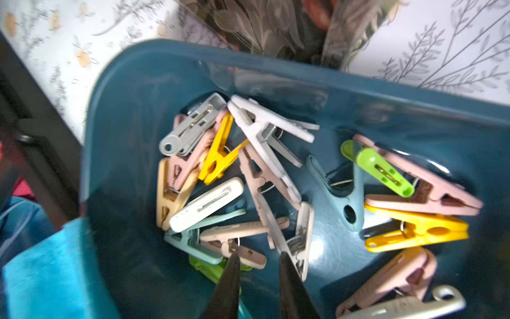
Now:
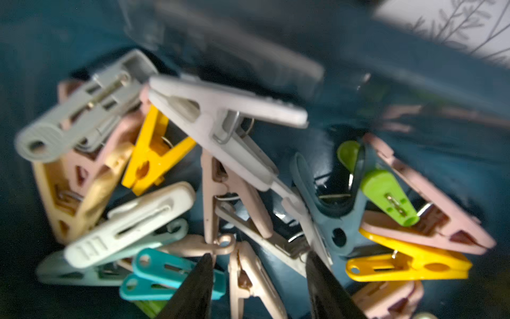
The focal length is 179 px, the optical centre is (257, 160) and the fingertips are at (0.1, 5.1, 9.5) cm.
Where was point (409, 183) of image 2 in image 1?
[392, 163]
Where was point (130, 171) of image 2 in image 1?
[204, 168]
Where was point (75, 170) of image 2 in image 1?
[174, 168]
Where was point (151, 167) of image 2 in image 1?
[217, 165]
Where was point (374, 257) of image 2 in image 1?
[388, 234]
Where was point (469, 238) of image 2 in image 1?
[457, 201]
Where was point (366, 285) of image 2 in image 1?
[387, 262]
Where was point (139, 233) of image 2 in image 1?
[211, 209]
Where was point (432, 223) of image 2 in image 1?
[425, 194]
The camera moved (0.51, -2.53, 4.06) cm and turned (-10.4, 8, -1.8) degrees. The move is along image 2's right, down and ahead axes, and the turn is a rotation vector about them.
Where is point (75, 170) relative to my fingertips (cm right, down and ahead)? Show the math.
Same point in image 1: (174, 168)
Lens distortion: small
Without the rotation = (174, 168) rotated by (10.4, -8, 1.8) degrees = (140, 131)
Parallax in x = 140 − 75 = 65 px
Pixels from centre = 140 − 257 = -117 px
Depth = (focal length × move right − pixels from centre × move ahead) ÷ parallax = (179 × 0.51 − (-117) × 4.06) ÷ 65 = (91.29 − (-475.02)) ÷ 65 = 566.31 ÷ 65 = 8.7 cm
Right of the camera = (x − centre x) × depth ÷ focal length = (75 − 257) × 8.7 ÷ 179 = -8.8 cm
Down from the camera = (y − centre y) × depth ÷ focal length = (170 − 160) × 8.7 ÷ 179 = 0.5 cm
From the fingertips = (right, down, depth) − fingertips = (-8.8, 0.5, 8.7) − (0.1, 5.1, 9.5) = (-8.9, -4.6, -0.8) cm
Between the fingers? no
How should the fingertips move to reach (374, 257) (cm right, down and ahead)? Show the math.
Same point in image 1: (388, 234)
Lens distortion: small
Without the rotation = (388, 234) rotated by (10.4, -8, 1.8) degrees = (346, 197)
Parallax in y = 197 − 257 = -60 px
Pixels from centre = 197 − 160 = 37 px
Depth = (focal length × move down − pixels from centre × move ahead) ÷ parallax = (179 × (-2.53) − 37 × 4.06) ÷ (-60) = (-452.87 − 150.22) ÷ (-60) = -603.09 ÷ (-60) = 10.1 cm
Right of the camera ≈ 6.6 cm
Down from the camera ≈ 5.1 cm
From the fingertips = (right, down, depth) − fingertips = (6.6, 5.1, 10.1) − (0.1, 5.1, 9.5) = (6.5, 0.0, 0.6) cm
Between the fingers? no
